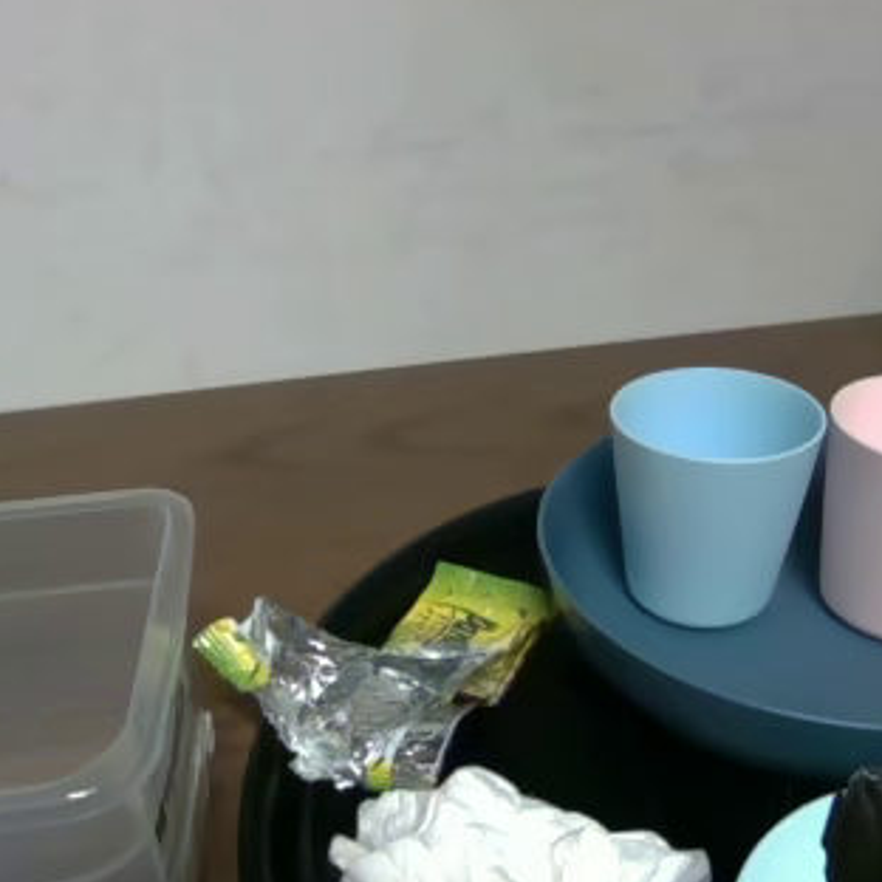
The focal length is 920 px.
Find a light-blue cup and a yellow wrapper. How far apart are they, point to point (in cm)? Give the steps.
Light-blue cup: pixel (719, 431), depth ≈ 36.0 cm
Yellow wrapper: pixel (473, 614), depth ≈ 37.2 cm
Gap in the image plane ≈ 12.1 cm
Depth gap = 37.2 - 36.0 = 1.2 cm
Distance = sqrt(gap in the image plane^2 + depth gap^2) = sqrt(12.1^2 + 1.2^2) = 12.2 cm
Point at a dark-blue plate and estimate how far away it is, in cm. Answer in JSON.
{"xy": [750, 671], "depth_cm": 33.9}
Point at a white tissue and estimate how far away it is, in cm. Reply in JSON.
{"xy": [498, 872], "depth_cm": 24.8}
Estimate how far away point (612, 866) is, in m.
0.25
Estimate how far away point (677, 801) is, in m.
0.29
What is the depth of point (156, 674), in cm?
22.5
